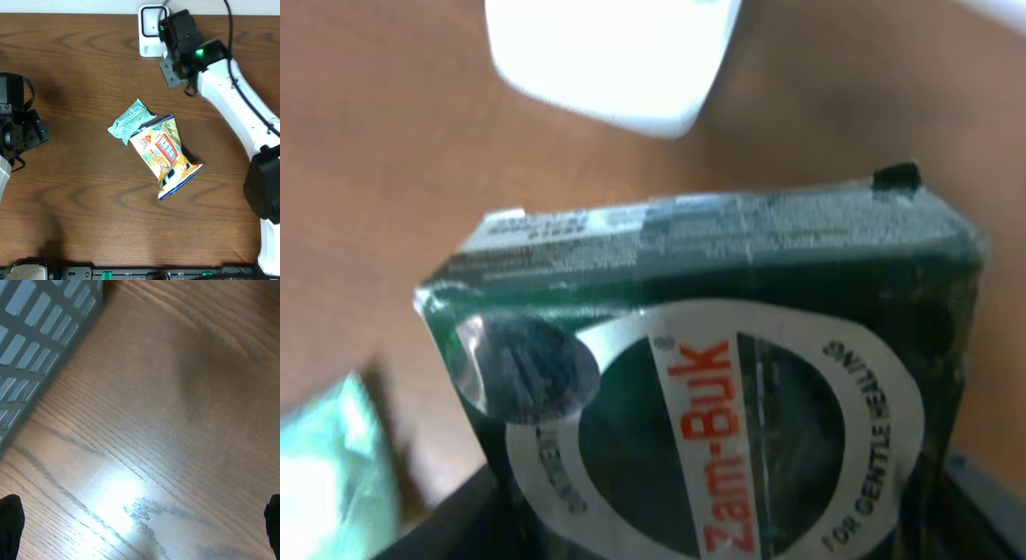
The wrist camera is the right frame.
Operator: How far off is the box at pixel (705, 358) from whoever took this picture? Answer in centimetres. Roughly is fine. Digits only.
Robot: 6
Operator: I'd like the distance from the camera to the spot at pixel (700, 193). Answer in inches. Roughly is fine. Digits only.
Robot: 10
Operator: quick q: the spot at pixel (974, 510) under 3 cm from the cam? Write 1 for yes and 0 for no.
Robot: 0
